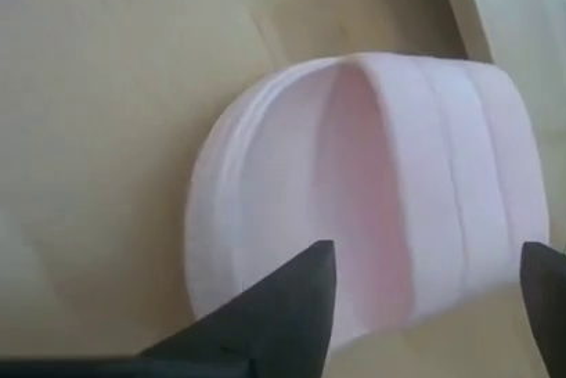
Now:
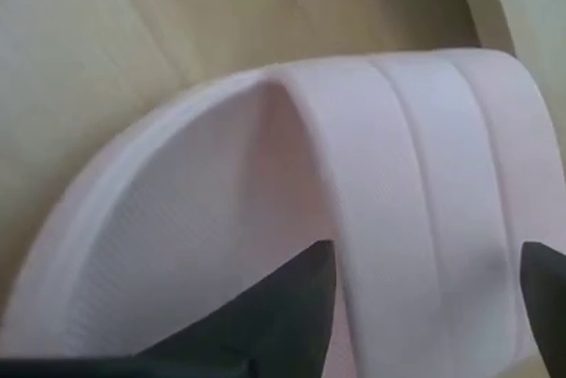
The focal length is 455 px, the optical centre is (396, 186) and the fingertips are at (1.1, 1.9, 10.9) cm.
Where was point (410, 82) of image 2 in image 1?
[439, 79]
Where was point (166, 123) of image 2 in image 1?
[277, 82]
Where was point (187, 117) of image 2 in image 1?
[290, 79]
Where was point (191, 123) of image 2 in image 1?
[292, 85]
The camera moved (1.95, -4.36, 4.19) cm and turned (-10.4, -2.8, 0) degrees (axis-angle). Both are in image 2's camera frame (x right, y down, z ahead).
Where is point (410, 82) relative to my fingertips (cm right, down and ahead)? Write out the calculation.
Same point in image 1: (439, 79)
Lens distortion: small
With the camera's turn undone = (439, 79) rotated by (10.4, 2.8, 0) degrees = (465, -14)
Disparity in y = -14 - 82 = -96 px
Pixels from centre = -14 - 186 = -200 px
Depth = (focal length × move down - pixels from centre × move ahead) / disparity = (455 × (-4.36) - (-200) × 4.19) / (-96) = (-1983.8 - (-838)) / (-96) = -1145.8 / (-96) = 11.9 cm
Right of the camera = (x - centre x) × depth / focal length = (410 - 396) × 11.9 / 455 = 0.4 cm
Down from the camera = (y - centre y) × depth / focal length = (82 - 186) × 11.9 / 455 = -2.7 cm
Offset = (right, down, depth) - fingertips = (0.4, -2.7, 11.9) - (1.1, 1.9, 10.9) = (-0.7, -4.6, 1.0) cm
Between the fingers? no
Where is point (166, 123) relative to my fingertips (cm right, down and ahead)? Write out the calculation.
Same point in image 1: (277, 82)
Lens distortion: small
With the camera's turn undone = (277, 82) rotated by (10.4, 2.8, 0) degrees = (294, -8)
Disparity in y = -8 - 123 = -131 px
Pixels from centre = -8 - 186 = -194 px
Depth = (focal length × move down - pixels from centre × move ahead) / disparity = (455 × (-4.36) - (-194) × 4.19) / (-131) = (-1983.8 - (-812.86)) / (-131) = -1170.94 / (-131) = 8.9 cm
Right of the camera = (x - centre x) × depth / focal length = (166 - 396) × 8.9 / 455 = -4.5 cm
Down from the camera = (y - centre y) × depth / focal length = (123 - 186) × 8.9 / 455 = -1.2 cm
Offset = (right, down, depth) - fingertips = (-4.5, -1.2, 8.9) - (1.1, 1.9, 10.9) = (-5.6, -3.1, -2.0) cm
Between the fingers? no
